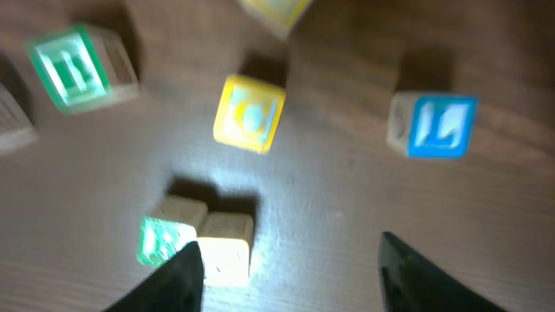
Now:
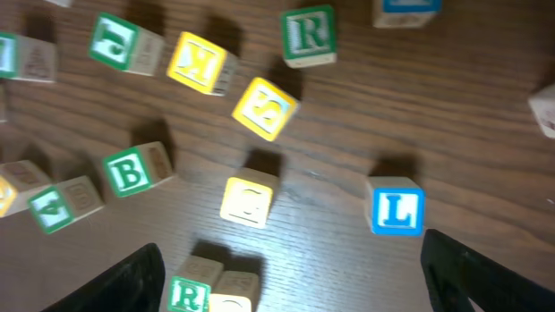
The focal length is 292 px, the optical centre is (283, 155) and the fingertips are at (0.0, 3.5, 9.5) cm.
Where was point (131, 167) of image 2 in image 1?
[76, 60]
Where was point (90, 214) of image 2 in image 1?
[13, 139]
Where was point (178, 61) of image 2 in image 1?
out of view
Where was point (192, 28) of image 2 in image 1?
out of view
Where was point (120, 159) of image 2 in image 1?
[57, 46]
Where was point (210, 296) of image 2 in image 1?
[197, 240]
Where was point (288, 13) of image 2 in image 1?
out of view
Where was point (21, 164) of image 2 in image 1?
out of view
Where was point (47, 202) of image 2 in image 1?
out of view
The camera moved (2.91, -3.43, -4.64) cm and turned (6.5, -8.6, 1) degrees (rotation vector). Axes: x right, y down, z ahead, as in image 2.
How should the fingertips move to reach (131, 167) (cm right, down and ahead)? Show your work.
Same point in image 1: (76, 60)
Lens distortion: small
Without the rotation = (76, 60) rotated by (-6.5, 8.6, -1) degrees = (139, 105)
Disparity in y = 105 - 167 = -62 px
Pixels from centre = 105 - 155 = -50 px
Depth = (focal length * move down - pixels from centre * move ahead) / disparity = (292 * (-3.43) - (-50) * (-4.64)) / (-62) = (-1001.56 - 232) / (-62) = -1233.56 / (-62) = 19.9 cm
Right of the camera = (x - centre x) * depth / focal length = (131 - 283) * 19.9 / 292 = -10.4 cm
Down from the camera = (y - centre y) * depth / focal length = (167 - 155) * 19.9 / 292 = 0.8 cm
From the fingertips = (right, down, depth) - fingertips = (-10.4, 0.8, 19.9) - (0.0, 3.5, 9.5) = (-10.4, -2.7, 10.4) cm
Would closing now pinch that exact spot? no
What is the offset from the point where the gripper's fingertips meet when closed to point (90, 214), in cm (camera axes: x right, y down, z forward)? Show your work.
Same point in image 1: (13, 139)
Lens distortion: small
Without the rotation = (13, 139) rotated by (-6.5, 8.6, -1) degrees = (85, 176)
Disparity in y = 176 - 214 = -38 px
Pixels from centre = 176 - 155 = 21 px
Depth = (focal length * move down - pixels from centre * move ahead) / disparity = (292 * (-3.43) - 21 * (-4.64)) / (-38) = (-1001.56 - (-97.44)) / (-38) = -904.12 / (-38) = 23.8 cm
Right of the camera ~ -15.9 cm
Down from the camera ~ 4.8 cm
From the fingertips = (right, down, depth) - fingertips = (-15.9, 4.8, 23.8) - (0.0, 3.5, 9.5) = (-15.9, 1.3, 14.3) cm
Would closing now pinch that exact spot? no
